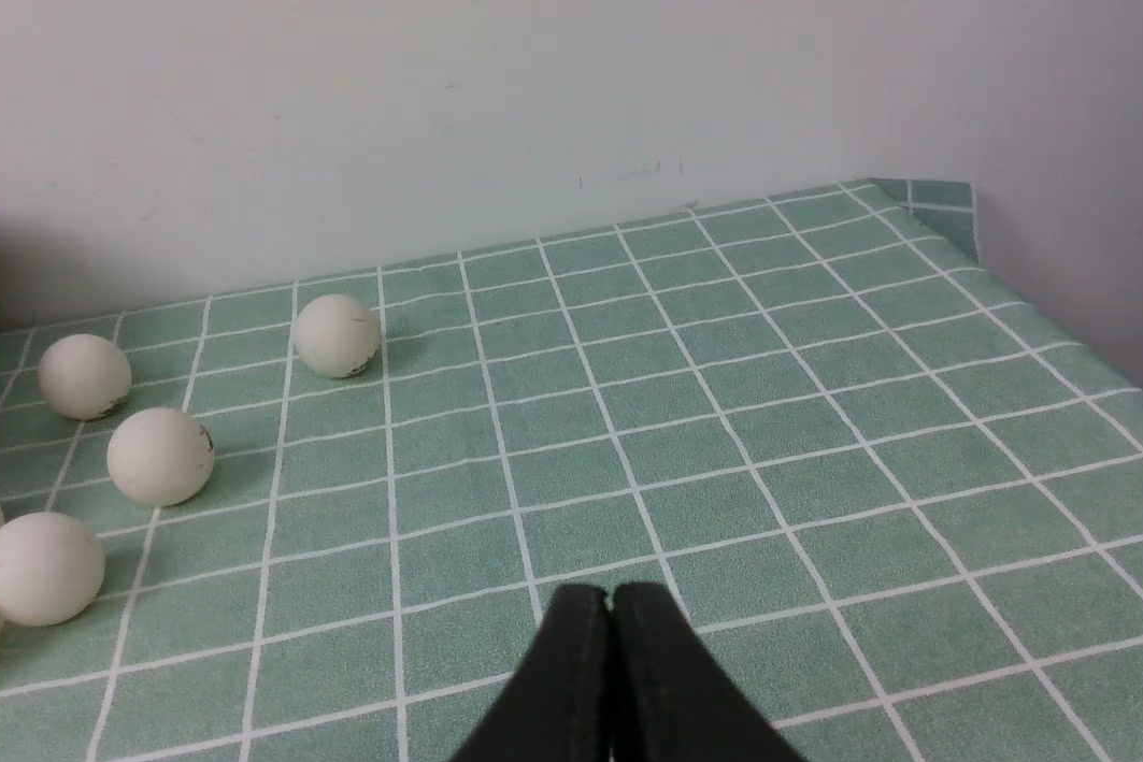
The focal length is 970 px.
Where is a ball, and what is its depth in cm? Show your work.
Pixel: (159, 457)
Edge pixels: (124, 420), (197, 493)
Size in the image = sqrt((197 - 124)^2 + (493 - 420)^2) = 103 px
True size ≈ 4.1 cm
Depth = focal length * true size / size in the image = 970 * 4.1 / 103 = 38.6 cm
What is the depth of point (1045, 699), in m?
0.289
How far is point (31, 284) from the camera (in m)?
0.553
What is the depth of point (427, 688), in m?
0.316
